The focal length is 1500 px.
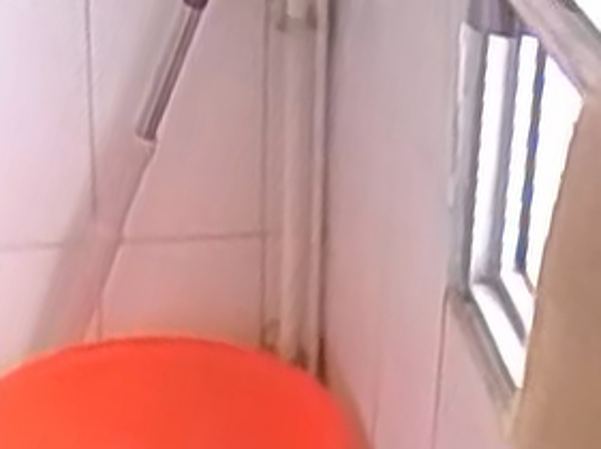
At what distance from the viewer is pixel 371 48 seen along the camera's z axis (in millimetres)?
1353

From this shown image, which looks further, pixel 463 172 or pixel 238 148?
pixel 238 148

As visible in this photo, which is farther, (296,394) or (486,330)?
(296,394)

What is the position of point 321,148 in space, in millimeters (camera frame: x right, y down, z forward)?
(21, -76, 1499)

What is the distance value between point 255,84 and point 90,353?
33.5 cm

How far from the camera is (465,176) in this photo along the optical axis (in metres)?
1.071

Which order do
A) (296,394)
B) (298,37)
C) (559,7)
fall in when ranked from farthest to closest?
(296,394) → (298,37) → (559,7)

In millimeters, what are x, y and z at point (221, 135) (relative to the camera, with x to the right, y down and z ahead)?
(-78, -87, 1481)

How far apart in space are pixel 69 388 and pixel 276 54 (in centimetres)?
41.7

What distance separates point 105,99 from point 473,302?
497 mm

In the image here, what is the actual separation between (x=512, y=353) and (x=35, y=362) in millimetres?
634

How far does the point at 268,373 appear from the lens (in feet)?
5.008

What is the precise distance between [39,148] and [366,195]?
0.329 meters

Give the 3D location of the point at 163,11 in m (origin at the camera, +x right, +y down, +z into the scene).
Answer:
(-0.124, -0.193, 1.353)

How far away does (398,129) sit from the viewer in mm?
1419

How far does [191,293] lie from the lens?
160.2cm

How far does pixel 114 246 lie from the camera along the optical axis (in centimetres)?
151.4

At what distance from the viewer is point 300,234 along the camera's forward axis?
1548 millimetres

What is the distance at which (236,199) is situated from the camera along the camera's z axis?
1521mm

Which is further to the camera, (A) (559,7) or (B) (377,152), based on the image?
(B) (377,152)

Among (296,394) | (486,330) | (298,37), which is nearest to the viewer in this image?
(486,330)

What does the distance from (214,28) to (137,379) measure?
1.225ft

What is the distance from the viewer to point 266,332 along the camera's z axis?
1.621 m
